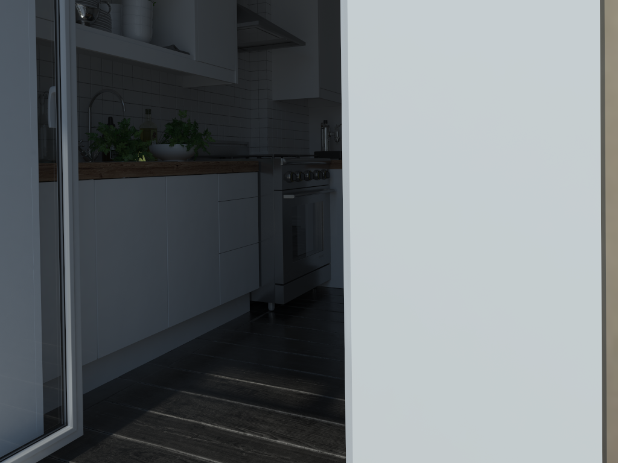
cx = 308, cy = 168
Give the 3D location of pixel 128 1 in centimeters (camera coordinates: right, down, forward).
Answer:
(-82, -76, 242)

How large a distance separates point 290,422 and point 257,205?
1451 millimetres

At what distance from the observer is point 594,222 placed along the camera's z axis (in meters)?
0.37

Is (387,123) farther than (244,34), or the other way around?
(244,34)

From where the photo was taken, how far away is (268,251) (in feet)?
10.0

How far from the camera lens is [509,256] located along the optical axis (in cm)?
40

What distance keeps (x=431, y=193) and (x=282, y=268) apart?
2.67 meters

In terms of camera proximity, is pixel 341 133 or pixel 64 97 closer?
pixel 64 97

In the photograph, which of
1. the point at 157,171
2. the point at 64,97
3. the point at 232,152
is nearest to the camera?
the point at 64,97

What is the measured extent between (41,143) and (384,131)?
36.3 ft

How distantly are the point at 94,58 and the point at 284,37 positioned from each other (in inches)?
47.4

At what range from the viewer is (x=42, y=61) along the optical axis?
406 inches

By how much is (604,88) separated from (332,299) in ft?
10.4

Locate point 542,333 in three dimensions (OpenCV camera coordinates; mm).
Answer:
(171, 121, 388)

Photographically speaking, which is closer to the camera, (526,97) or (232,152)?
(526,97)

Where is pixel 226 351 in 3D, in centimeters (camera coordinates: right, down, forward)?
(-38, 85, 245)

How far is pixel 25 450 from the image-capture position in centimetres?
144

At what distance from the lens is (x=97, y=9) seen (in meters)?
2.17

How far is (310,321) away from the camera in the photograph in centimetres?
289

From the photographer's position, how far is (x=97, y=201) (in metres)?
1.99

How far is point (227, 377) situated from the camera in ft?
7.07

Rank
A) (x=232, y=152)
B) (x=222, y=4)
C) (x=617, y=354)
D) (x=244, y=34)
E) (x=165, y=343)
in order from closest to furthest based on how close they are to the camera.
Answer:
(x=617, y=354) < (x=165, y=343) < (x=222, y=4) < (x=244, y=34) < (x=232, y=152)

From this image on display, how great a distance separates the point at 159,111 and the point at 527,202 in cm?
287
